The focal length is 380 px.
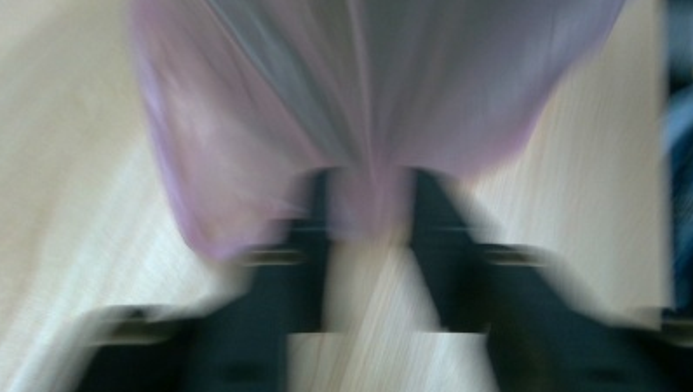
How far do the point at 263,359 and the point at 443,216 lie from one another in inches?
2.05

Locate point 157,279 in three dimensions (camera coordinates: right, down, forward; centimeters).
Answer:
(-7.6, 3.3, 15.0)

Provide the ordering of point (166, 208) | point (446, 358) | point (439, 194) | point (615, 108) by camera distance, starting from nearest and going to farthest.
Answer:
1. point (439, 194)
2. point (446, 358)
3. point (166, 208)
4. point (615, 108)

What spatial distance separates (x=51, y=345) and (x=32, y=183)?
75mm

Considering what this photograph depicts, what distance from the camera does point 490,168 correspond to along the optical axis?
0.180 m

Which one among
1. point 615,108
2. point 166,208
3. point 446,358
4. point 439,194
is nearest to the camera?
point 439,194

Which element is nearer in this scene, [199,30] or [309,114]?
[309,114]

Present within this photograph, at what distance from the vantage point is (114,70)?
0.661ft

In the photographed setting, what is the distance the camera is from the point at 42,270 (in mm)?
149

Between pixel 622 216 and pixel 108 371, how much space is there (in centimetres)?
19.8

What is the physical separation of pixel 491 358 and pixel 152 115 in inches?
7.30

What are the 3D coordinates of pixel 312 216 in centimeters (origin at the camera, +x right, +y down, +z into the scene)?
(-0.8, 0.5, 8.5)

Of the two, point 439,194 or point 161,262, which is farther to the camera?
point 161,262

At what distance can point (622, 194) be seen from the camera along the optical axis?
0.176 m

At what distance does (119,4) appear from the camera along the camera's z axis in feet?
0.747

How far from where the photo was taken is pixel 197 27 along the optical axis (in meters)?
0.213

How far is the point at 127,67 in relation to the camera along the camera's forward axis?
0.665 ft

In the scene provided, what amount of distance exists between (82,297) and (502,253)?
153mm

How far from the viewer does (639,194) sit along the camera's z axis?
0.176m

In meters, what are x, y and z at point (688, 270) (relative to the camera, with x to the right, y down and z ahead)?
(0.175, 0.038, 0.194)

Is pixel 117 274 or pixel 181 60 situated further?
pixel 181 60

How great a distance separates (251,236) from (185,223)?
0.098ft

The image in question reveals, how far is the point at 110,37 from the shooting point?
8.41 inches
